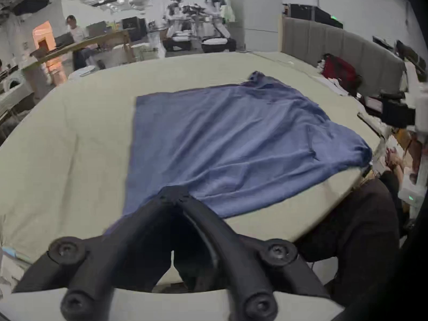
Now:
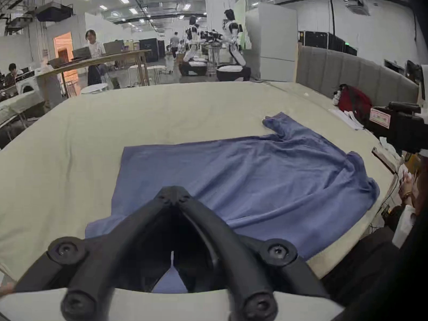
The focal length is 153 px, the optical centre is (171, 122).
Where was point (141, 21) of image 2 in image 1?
[120, 0]
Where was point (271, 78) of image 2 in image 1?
[256, 49]
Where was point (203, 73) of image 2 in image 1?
[188, 48]
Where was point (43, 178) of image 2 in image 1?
[52, 157]
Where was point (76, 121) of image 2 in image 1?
[73, 102]
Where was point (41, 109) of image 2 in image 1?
[31, 101]
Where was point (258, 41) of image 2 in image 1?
[241, 13]
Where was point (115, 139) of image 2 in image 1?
[116, 110]
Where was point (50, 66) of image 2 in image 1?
[33, 57]
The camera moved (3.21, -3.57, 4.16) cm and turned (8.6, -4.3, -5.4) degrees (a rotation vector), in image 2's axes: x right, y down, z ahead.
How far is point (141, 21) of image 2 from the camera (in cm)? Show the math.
Same point in image 1: (120, 0)
Lens distortion: too large to triangulate
Estimated depth ≈ 711.1 cm
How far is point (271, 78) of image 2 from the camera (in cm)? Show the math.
Same point in image 1: (256, 49)
Lens distortion: too large to triangulate
Estimated depth ≈ 281.8 cm
